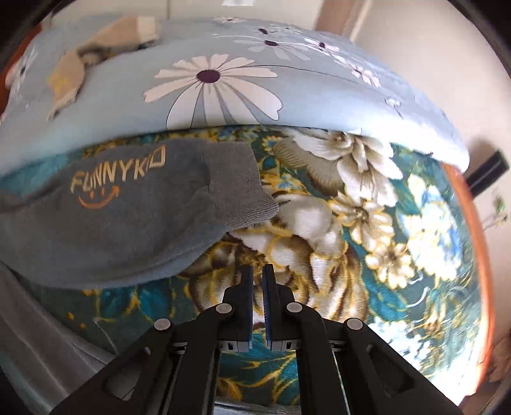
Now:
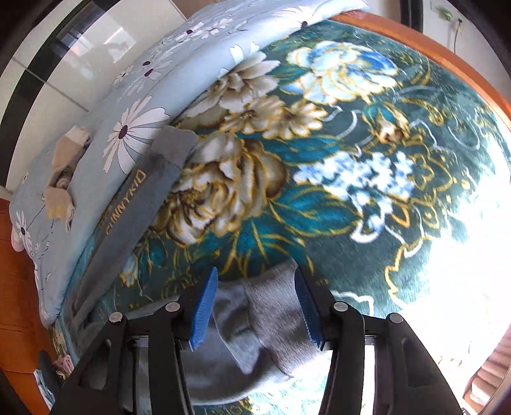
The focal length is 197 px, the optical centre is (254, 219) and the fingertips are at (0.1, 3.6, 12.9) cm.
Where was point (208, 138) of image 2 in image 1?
[310, 200]
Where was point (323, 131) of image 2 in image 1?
[403, 292]
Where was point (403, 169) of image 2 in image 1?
[422, 354]
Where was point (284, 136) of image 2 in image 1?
[380, 275]
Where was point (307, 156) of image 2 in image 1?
[384, 311]
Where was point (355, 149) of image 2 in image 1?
[410, 325]
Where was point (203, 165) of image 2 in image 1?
[291, 235]
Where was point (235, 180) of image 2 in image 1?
[321, 291]
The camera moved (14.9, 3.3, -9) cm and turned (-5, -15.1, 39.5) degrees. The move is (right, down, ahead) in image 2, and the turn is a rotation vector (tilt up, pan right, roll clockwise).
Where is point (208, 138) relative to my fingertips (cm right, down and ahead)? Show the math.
In image 1: (310, 200)
Lens distortion: small
With the camera's turn undone = (310, 200) rotated by (5, 15.1, -39.5) degrees = (334, 127)
Parallax in x = 334 - 208 = 126 px
Pixels from centre = 334 - 254 = 80 px
Depth = (focal length * move right - pixels from centre * move ahead) / parallax = (197 * 14.9 - 80 * (-9)) / 126 = (2935.3 - (-720)) / 126 = 3655.3 / 126 = 29.0 cm
Right of the camera ~ -7.3 cm
Down from the camera ~ -12.9 cm
Offset = (right, down, depth) - fingertips = (-7.3, -12.9, 29.0) - (0.1, 3.6, 12.9) = (-7.4, -16.5, 16.1) cm
Would the fingertips close on that exact spot? no
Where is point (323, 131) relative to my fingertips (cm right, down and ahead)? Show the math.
In image 1: (403, 292)
Lens distortion: too large to triangulate
Depth ~ 21.1 cm
Right of the camera ~ 8.4 cm
Down from the camera ~ -10.7 cm
Offset = (right, down, depth) - fingertips = (8.4, -10.7, 21.1) - (0.1, 3.6, 12.9) = (8.3, -14.3, 8.2) cm
Would the fingertips close on that exact spot? no
